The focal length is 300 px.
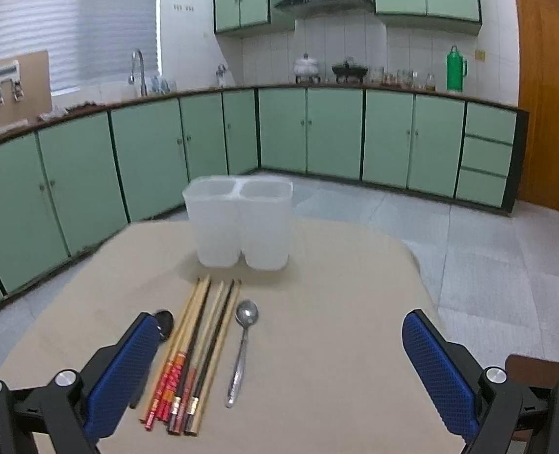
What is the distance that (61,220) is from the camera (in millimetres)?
1250

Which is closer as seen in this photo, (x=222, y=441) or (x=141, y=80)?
(x=222, y=441)

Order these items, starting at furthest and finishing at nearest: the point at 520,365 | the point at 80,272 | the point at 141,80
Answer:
the point at 141,80
the point at 520,365
the point at 80,272

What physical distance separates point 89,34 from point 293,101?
1691 millimetres

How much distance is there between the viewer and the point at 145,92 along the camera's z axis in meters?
1.92

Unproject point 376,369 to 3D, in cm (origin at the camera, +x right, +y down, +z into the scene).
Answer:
(10.0, 14.8, 27.7)

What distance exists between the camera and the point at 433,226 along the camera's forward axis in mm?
1658

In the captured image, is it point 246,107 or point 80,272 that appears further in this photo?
point 246,107

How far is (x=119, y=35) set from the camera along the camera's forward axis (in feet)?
5.51

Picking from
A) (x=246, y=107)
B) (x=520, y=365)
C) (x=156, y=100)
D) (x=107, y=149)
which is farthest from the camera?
(x=246, y=107)

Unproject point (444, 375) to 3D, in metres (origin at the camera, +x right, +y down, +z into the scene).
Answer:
(0.050, 0.045, 0.074)

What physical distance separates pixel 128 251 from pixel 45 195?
109.4 centimetres

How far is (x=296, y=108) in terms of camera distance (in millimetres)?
2289

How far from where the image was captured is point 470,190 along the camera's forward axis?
5.965 feet

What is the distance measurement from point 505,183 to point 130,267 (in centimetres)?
219.5

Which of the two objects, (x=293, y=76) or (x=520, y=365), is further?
(x=293, y=76)

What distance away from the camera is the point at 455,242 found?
4.855ft

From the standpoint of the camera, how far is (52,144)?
1.12 metres

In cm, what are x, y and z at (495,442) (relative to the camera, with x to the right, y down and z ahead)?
(4.8, 4.8, 4.0)

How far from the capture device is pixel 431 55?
1991 mm

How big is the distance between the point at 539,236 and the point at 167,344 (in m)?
2.20

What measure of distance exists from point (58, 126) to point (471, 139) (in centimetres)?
244.1

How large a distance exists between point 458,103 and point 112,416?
2.17 metres
